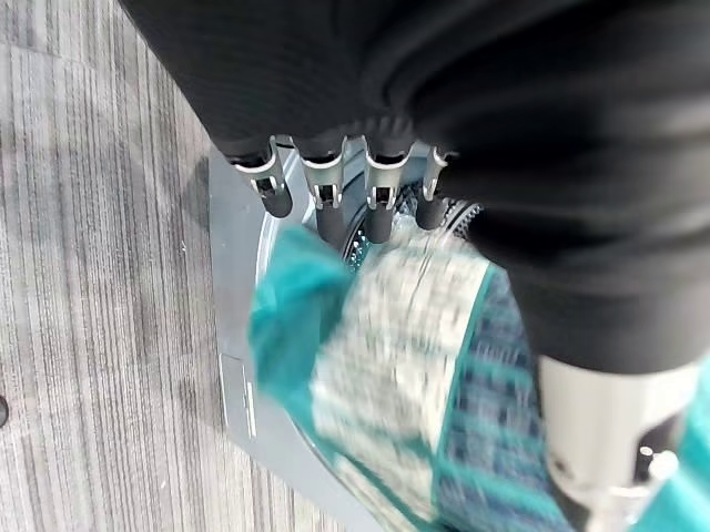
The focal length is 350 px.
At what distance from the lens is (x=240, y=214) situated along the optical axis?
52.4 cm

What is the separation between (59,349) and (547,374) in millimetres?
649

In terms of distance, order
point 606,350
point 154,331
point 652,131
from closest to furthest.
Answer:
point 652,131 → point 606,350 → point 154,331

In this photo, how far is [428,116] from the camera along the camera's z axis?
6.7 cm

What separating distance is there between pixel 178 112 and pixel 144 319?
1.177 feet

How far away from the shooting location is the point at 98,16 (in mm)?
504

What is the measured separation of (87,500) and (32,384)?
0.207 metres

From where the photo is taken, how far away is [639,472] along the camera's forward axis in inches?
2.88

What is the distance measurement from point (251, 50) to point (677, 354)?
96mm

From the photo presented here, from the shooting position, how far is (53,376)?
502mm

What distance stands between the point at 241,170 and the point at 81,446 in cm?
63.6

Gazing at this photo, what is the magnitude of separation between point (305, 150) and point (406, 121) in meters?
0.038

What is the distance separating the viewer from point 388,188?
0.497 feet

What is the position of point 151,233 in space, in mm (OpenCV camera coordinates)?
(-353, -92, 578)

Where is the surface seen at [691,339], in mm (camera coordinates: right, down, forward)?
(59, 9, 61)

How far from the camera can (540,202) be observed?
2.32 inches

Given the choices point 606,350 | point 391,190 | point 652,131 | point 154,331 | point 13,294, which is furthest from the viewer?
point 154,331

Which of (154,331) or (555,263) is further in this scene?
(154,331)

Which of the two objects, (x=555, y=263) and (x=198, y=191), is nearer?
(x=555, y=263)

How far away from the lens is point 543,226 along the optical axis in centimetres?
6.2

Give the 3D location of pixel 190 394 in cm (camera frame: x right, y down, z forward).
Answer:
(-31.9, 19.6, 64.0)

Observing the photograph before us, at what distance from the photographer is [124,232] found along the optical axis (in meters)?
0.551

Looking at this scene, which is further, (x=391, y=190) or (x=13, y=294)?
(x=13, y=294)
